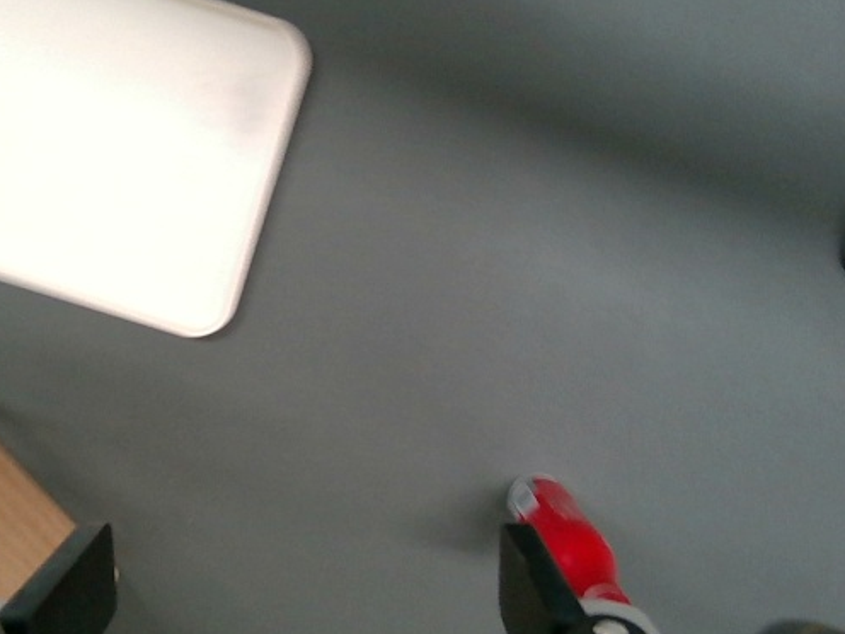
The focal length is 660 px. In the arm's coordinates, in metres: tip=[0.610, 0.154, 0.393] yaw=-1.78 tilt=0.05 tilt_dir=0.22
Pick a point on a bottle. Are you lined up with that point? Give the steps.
Bottle: pixel (568, 537)
Where the gripper would land: (342, 333)
Error right in the picture ≈ 0.158 m
Error up in the picture ≈ -0.134 m
Picture right, in the arm's axes = (cos(yaw), sin(yaw)) = (cos(-1.78), sin(-1.78)) = (-0.208, -0.978)
Picture up, in the arm's axes = (-sin(yaw), cos(yaw)) = (0.978, -0.208)
Move = error right × picture right + error up × picture up = 0.158 × (-0.208, -0.978) + (-0.134) × (0.978, -0.208) = (-0.164, -0.127) m
New position = tip + move = (0.610, 0.154) + (-0.164, -0.127) = (0.446, 0.027) m
Length of the move = √((-0.164)² + (-0.127)²) = 0.207 m
Lined up (within 0.02 m)? 0.207 ≥ 0.02, so no
